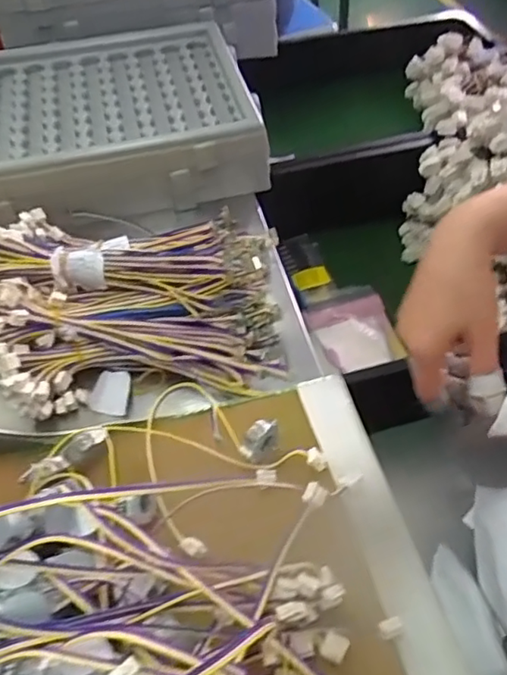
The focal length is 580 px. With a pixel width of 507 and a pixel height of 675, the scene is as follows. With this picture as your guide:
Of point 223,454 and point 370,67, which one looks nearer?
point 223,454

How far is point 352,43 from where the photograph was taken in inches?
50.36

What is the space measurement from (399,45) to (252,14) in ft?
1.771

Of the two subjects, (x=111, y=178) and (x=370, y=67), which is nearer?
(x=111, y=178)

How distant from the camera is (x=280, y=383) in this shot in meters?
0.508

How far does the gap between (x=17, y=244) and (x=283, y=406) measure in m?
0.292

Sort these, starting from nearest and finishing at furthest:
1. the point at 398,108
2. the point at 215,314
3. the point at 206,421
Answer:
the point at 206,421, the point at 215,314, the point at 398,108

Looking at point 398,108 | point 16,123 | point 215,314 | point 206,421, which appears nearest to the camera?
point 206,421

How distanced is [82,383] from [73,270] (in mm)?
104

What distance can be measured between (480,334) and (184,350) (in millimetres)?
253

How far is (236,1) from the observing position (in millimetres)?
869

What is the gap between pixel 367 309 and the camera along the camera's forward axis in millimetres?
888

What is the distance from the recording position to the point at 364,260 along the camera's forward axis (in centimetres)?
104.6

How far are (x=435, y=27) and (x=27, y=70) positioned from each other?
921mm

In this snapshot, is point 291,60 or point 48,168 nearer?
point 48,168

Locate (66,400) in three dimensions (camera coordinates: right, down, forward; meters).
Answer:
(-0.159, 0.055, 0.502)

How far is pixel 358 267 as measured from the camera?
41.04 inches

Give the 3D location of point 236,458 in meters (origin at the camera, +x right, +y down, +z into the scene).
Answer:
(-0.011, 0.083, 0.393)

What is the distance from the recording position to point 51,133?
0.688m

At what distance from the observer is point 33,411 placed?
0.483m

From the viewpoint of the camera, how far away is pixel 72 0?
0.834 metres

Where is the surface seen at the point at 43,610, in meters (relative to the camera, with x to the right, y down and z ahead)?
(-0.110, 0.144, 0.305)

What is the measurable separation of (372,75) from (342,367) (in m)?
0.784
